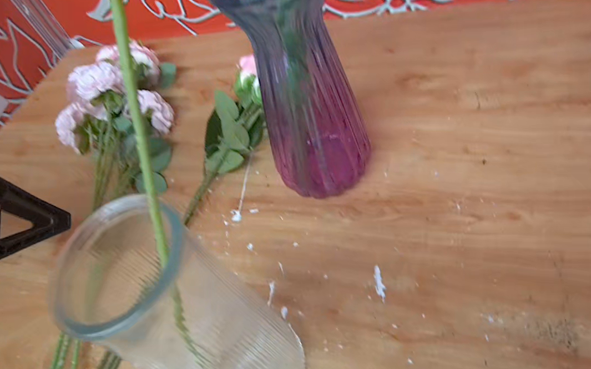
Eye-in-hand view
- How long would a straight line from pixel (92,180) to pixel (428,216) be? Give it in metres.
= 0.460
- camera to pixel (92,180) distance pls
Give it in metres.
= 0.538
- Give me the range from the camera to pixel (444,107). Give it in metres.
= 0.438
